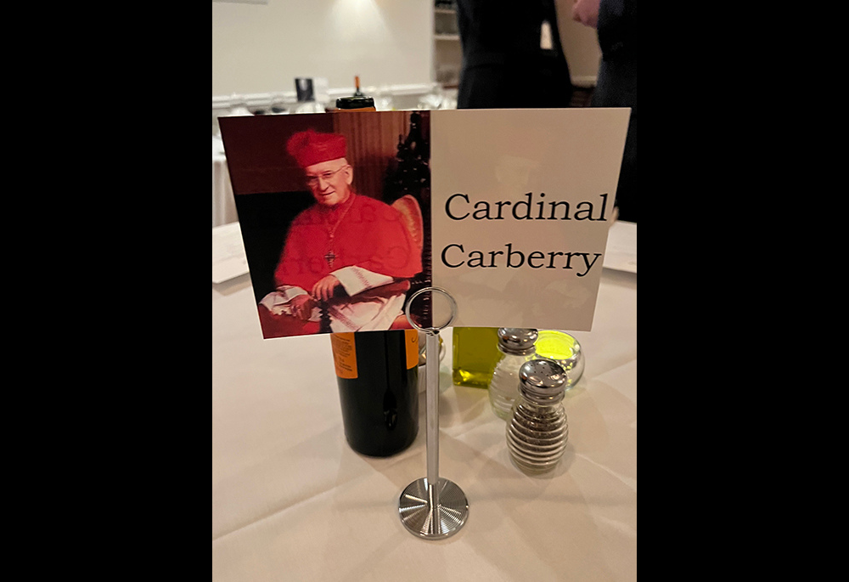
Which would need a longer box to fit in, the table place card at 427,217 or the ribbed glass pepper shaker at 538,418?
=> table place card
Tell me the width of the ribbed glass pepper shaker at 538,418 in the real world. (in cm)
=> 4.0
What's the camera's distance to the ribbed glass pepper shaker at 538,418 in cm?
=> 39.8
